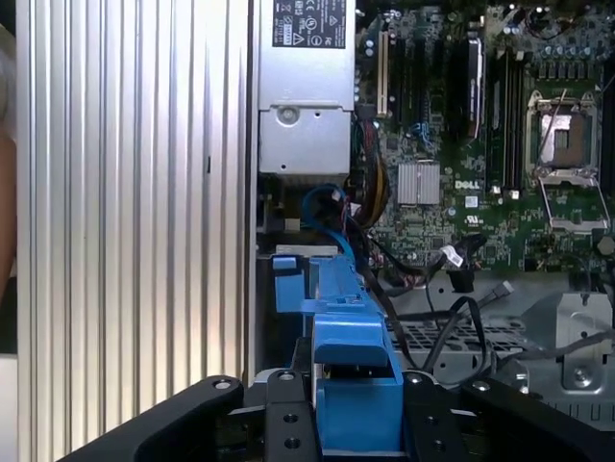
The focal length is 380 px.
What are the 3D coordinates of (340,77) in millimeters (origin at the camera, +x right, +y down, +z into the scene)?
(22, -108, 259)

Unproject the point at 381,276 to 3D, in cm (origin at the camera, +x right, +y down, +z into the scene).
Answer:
(7.8, 4.5, 41.1)

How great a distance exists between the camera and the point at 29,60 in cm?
42.5

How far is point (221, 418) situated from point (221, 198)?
353 millimetres

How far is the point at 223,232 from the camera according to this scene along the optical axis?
0.43m

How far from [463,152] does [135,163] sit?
0.36 meters

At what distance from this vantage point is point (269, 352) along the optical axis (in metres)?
0.36

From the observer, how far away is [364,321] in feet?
0.37

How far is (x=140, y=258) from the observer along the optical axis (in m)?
0.43

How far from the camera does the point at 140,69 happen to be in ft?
1.39

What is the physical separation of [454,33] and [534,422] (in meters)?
0.41

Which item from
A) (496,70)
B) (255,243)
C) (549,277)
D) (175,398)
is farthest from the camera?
(549,277)

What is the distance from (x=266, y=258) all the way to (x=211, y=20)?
306mm

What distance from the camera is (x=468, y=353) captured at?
0.33 m

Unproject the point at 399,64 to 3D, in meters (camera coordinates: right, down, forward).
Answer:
(0.095, -0.179, 0.396)

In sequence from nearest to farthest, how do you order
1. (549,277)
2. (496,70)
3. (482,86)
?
(482,86) < (496,70) < (549,277)

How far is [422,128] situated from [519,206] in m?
0.14

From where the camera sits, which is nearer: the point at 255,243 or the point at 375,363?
the point at 375,363

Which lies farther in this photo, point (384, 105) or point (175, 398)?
point (384, 105)

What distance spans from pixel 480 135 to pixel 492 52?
8.6cm

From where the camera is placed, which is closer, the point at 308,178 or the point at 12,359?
the point at 308,178

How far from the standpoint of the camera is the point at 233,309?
1.434ft

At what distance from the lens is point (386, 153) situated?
0.40m
